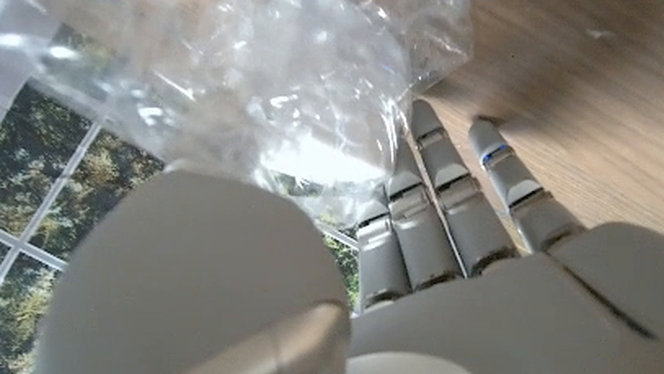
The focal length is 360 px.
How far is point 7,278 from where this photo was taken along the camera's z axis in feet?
1.850

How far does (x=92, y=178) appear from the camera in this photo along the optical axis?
588mm

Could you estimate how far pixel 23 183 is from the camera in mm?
586

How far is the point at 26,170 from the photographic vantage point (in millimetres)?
589

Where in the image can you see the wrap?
(292, 51)

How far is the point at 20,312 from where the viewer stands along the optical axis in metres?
0.559
